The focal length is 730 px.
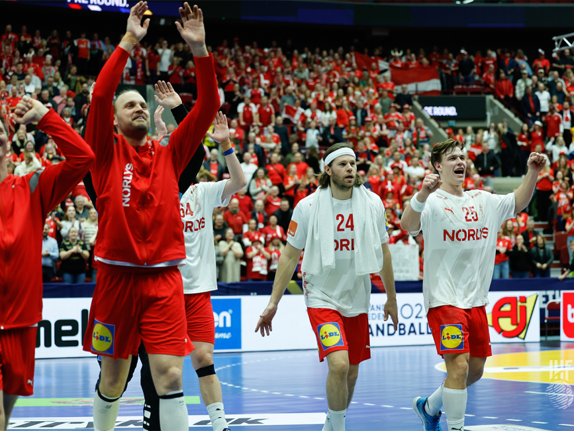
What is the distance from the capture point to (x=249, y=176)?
1864cm

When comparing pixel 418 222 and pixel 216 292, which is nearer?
pixel 418 222

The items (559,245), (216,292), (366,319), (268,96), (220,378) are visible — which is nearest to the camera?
(366,319)

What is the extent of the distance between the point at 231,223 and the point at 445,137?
12.3 meters

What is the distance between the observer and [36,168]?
15787 mm

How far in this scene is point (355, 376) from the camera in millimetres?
6392

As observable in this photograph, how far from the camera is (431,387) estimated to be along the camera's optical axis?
10130mm

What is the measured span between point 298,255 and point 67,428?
117 inches

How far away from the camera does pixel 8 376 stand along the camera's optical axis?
4221 millimetres

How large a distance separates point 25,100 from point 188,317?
294 cm

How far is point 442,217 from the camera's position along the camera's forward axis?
22.1 feet

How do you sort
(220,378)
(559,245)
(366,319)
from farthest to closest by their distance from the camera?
(559,245)
(220,378)
(366,319)

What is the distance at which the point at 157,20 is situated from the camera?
2683 centimetres

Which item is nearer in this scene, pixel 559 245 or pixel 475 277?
pixel 475 277

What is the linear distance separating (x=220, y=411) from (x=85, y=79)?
17.0 m

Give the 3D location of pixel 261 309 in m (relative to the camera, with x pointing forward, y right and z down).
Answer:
(15.38, -0.53, 1.99)

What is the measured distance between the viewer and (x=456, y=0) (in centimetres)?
3173

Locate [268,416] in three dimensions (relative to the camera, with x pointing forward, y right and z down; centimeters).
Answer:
(812, -21, 223)

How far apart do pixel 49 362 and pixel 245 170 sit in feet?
23.7

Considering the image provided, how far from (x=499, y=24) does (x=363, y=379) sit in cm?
2330

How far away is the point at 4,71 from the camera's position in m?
21.0

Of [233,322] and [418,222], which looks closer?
[418,222]

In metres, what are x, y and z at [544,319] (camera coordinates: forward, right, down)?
(17.15, 6.02, 2.42)
